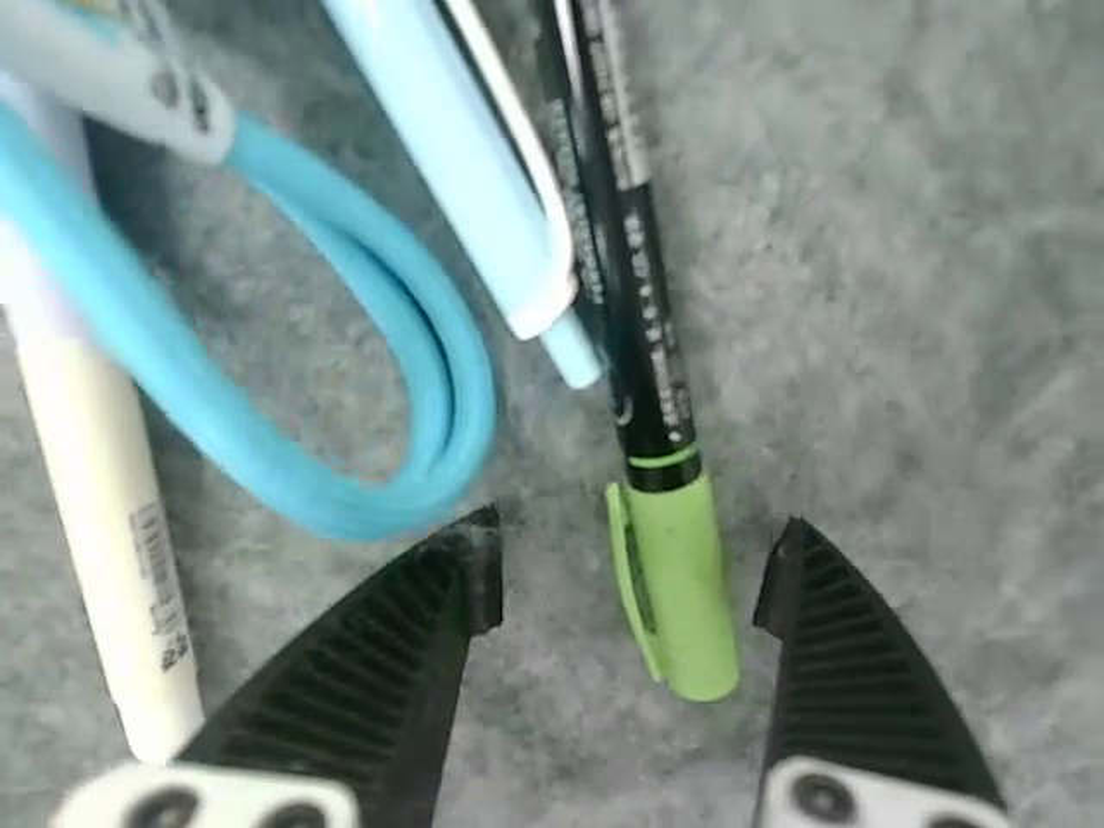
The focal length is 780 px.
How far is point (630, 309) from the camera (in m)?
0.101
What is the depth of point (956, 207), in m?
0.107
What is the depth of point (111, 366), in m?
0.105
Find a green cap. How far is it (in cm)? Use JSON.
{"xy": [668, 559], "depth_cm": 11.5}
